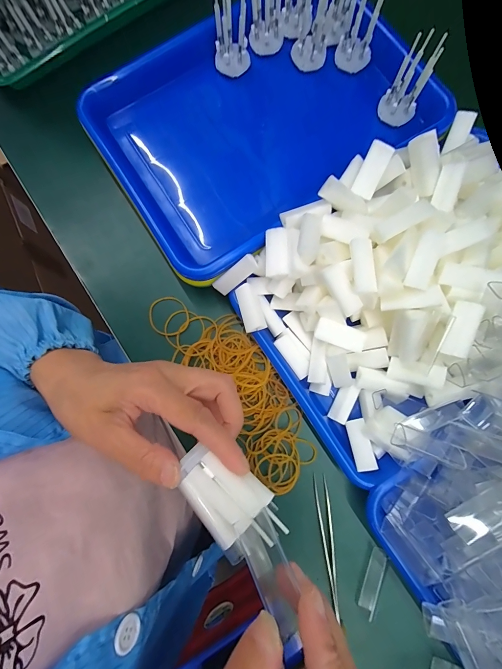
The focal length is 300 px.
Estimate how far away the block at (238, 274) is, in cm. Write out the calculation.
Opposite edges: (216, 290), (255, 259)
Physical span ≈ 4.8 cm
Apparent span = √((255 − 216)² + (290 − 259)²) = 50 px
Depth = focal length × physical span / apparent span = 300 × 4.8 / 50 = 28.8 cm
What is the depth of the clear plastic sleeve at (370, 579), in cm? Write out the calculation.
Opposite edges: (376, 546), (369, 621)
Physical span ≈ 6.9 cm
Apparent span = √((376 − 369)² + (621 − 546)²) = 75 px
Depth = focal length × physical span / apparent span = 300 × 6.9 / 75 = 27.6 cm
